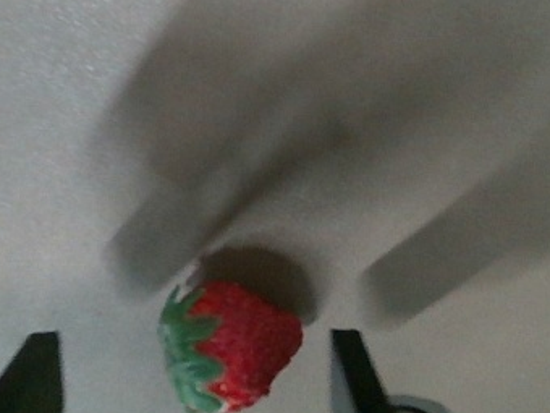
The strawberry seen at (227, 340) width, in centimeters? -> approximately 3.6cm
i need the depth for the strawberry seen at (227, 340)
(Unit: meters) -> approximately 0.154m
